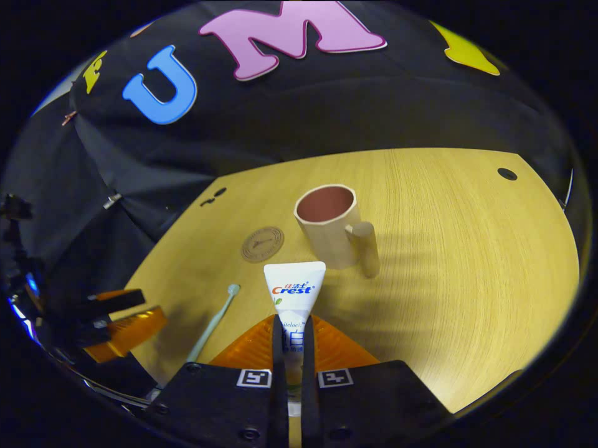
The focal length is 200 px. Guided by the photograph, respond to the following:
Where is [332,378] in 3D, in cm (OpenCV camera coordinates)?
(1.5, 7.3, 5.9)

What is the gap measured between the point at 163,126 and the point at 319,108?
51.8 centimetres

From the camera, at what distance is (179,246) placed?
49.1 centimetres

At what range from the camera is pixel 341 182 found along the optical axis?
42.6 cm

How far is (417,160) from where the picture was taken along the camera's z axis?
0.393 m

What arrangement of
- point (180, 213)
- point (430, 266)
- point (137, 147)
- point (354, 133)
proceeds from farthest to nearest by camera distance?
point (180, 213), point (137, 147), point (354, 133), point (430, 266)

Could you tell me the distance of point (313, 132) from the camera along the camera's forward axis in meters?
0.483

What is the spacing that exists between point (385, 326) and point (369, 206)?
22.9 cm

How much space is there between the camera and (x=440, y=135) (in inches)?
14.45

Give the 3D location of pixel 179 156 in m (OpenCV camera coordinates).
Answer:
(-0.450, -0.296, 0.620)

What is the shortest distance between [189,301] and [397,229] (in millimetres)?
393

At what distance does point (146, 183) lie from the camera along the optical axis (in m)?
0.696

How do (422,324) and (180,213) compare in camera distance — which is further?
(180,213)

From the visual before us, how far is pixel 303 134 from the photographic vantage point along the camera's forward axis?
493 millimetres

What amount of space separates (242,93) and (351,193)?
421mm

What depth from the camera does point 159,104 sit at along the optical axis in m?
0.399

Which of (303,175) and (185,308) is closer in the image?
(185,308)

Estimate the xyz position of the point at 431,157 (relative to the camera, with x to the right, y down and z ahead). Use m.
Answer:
(0.325, -0.186, 0.383)

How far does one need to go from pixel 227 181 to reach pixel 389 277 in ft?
2.186

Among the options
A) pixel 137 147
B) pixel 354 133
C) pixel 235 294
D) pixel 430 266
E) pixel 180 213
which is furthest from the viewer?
pixel 180 213

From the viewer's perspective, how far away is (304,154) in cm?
56.0

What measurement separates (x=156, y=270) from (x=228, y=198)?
0.332 meters
